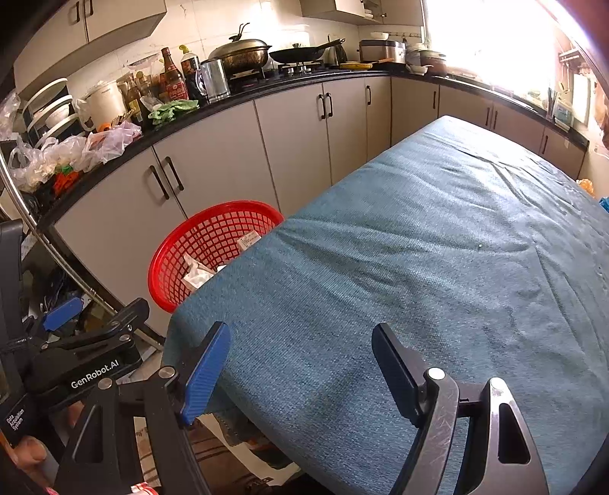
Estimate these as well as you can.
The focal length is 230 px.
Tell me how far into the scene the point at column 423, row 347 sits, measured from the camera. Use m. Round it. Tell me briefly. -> The range from the camera to the point at column 423, row 347 is 0.11 m.
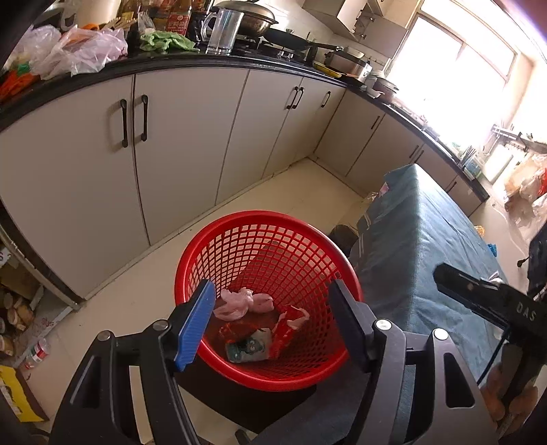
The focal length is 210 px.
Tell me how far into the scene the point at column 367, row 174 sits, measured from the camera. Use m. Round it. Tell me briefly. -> The range from the camera to the point at column 367, row 174 is 1.57 m.
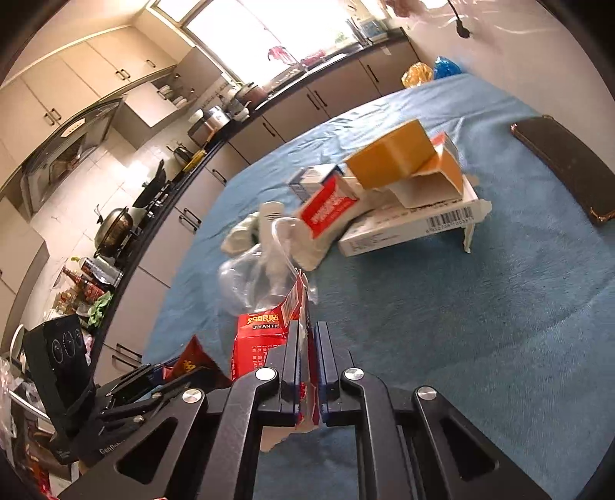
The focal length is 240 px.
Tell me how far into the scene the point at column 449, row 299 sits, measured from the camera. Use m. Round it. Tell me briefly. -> The range from the camera to the point at column 449, row 299 is 0.13 m.
